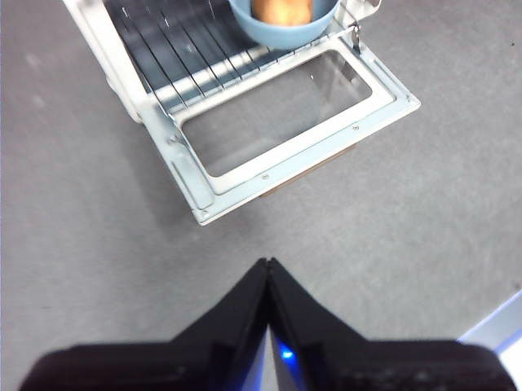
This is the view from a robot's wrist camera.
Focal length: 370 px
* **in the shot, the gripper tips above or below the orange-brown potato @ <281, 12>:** below
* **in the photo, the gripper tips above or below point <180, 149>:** below
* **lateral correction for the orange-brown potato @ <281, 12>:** right
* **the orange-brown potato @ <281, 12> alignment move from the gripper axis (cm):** 1.5 right, 11.7 up
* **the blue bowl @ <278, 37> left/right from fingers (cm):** 1.1 right
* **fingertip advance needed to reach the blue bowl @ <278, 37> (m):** 0.331
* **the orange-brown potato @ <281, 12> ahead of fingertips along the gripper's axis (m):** 0.347
